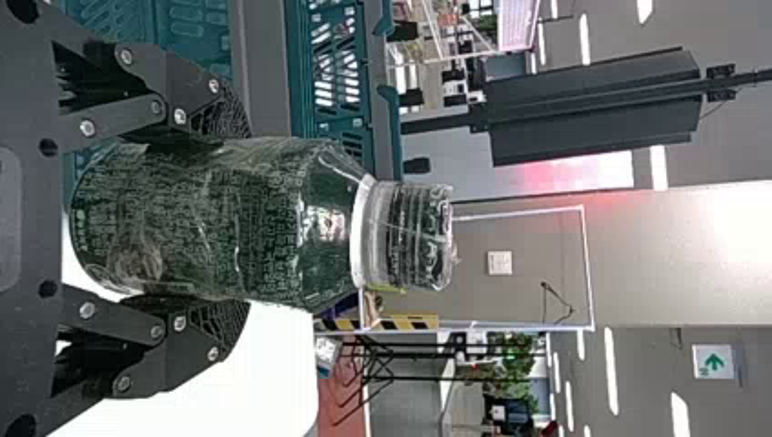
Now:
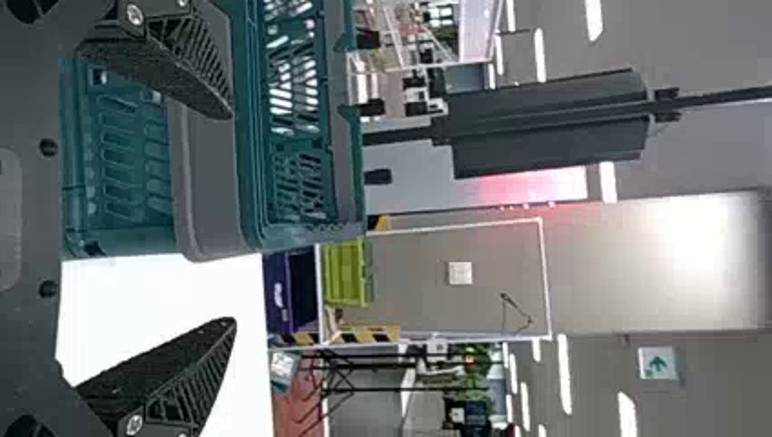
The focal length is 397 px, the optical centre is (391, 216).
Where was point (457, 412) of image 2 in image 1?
[498, 410]
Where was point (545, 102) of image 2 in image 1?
[589, 85]
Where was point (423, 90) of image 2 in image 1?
[462, 82]
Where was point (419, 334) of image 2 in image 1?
[458, 323]
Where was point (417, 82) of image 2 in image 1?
[457, 75]
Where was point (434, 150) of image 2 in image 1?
[471, 137]
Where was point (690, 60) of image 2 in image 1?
[755, 36]
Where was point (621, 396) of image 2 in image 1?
[674, 396]
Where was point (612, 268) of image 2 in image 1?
[661, 258]
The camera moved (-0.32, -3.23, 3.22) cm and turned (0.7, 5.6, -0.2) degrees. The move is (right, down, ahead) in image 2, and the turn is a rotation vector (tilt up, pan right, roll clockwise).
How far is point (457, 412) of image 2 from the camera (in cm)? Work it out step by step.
Match in image 1: (498, 410)
Lens distortion: small
With the camera's turn undone = (498, 410) rotated by (-0.7, -5.6, 0.2) degrees = (457, 412)
Shift in x = 457 - 457 = 0 px, too small to triangulate
Depth by eye ≈ 607.1 cm
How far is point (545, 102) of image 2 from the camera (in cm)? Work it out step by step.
Match in image 1: (589, 85)
Lens distortion: small
With the camera's turn undone = (589, 85) rotated by (-0.7, -5.6, 0.2) degrees = (542, 96)
Shift in y = 96 - 102 = -6 px, too small to triangulate
Depth by eye ≈ 143.4 cm
